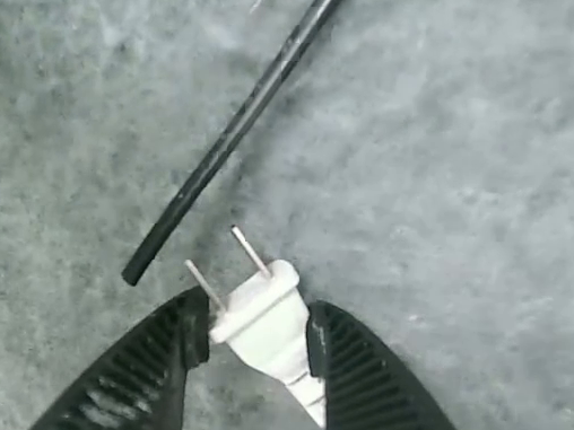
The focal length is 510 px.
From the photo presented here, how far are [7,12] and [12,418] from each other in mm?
132

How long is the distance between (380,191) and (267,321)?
1.64 inches

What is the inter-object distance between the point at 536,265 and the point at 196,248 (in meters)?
0.086

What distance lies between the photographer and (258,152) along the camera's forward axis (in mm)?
129

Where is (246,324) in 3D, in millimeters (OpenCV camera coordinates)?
(-9, 26, 120)

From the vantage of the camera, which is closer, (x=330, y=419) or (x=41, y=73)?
(x=330, y=419)

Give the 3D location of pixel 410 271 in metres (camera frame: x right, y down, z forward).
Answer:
(0.031, 0.014, 0.129)

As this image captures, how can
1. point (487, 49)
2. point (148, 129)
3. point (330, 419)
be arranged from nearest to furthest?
point (330, 419), point (487, 49), point (148, 129)

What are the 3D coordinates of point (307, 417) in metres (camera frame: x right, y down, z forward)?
(0.006, 0.058, 0.148)

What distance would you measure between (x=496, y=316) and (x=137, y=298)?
0.098 m

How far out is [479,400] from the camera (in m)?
0.134

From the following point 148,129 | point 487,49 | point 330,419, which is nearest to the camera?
point 330,419

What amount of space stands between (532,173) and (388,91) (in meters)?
0.037

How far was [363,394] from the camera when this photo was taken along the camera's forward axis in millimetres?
94

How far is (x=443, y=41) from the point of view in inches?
4.42

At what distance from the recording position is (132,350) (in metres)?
0.099

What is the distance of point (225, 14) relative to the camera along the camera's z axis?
0.397 feet

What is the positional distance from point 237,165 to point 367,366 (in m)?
0.060

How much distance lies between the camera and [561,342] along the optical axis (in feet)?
0.410

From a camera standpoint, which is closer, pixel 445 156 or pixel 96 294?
pixel 445 156

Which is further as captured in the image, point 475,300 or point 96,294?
point 96,294

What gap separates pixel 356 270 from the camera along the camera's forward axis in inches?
5.19

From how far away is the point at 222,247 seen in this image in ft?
0.456
